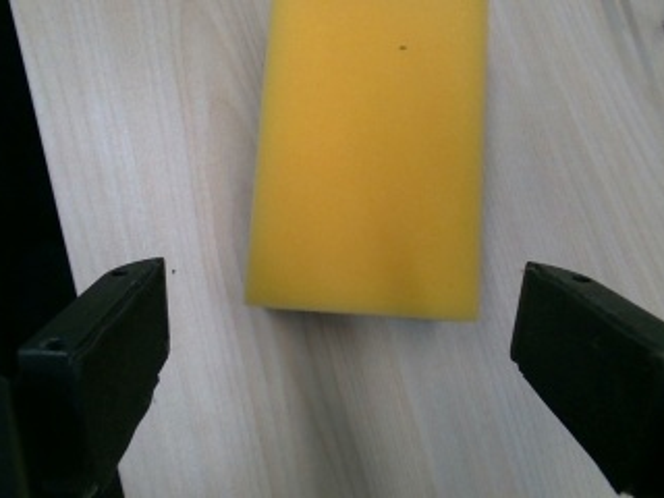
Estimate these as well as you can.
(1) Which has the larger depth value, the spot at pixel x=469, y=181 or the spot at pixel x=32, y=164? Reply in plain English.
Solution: Looks like the spot at pixel x=32, y=164.
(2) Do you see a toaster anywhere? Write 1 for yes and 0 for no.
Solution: 0
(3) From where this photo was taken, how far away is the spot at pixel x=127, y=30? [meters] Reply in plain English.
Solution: Around 0.171 metres.
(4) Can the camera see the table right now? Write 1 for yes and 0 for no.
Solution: 1
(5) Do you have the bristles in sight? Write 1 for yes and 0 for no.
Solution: 0
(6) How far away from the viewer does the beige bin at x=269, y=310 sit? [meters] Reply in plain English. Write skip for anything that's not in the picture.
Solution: skip
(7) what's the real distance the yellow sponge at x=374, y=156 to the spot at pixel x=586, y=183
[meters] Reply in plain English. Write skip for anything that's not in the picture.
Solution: Roughly 0.093 metres.
